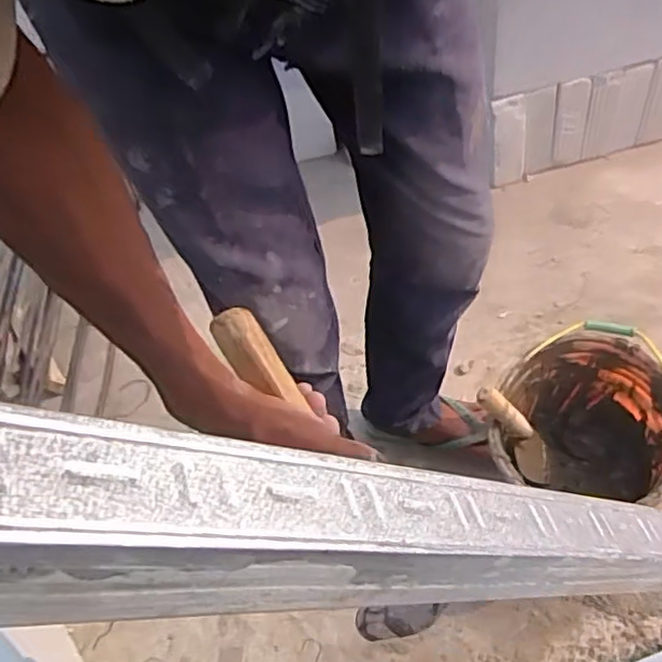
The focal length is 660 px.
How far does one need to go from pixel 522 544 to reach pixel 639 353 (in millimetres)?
806

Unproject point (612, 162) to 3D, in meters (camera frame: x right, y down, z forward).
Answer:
(0.637, -0.367, 1.474)

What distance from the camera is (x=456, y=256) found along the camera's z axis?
0.748m

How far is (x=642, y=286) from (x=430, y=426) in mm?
553

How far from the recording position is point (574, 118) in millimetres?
1420

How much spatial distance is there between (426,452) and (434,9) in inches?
26.23

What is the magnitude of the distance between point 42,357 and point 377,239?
770 mm

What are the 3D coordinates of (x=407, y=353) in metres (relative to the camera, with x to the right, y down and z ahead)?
(0.109, 0.034, 0.882)

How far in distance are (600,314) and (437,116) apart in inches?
30.28

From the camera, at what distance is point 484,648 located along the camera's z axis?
0.890 meters

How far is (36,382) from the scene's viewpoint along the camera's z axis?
1282mm

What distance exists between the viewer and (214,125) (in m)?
0.585

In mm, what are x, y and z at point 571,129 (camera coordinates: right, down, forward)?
(524, -418, 1437)

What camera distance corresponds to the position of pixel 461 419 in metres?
1.098

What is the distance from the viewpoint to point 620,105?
1.431 meters

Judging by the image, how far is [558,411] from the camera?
3.494 feet

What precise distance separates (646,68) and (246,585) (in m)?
1.503

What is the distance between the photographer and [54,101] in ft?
1.421
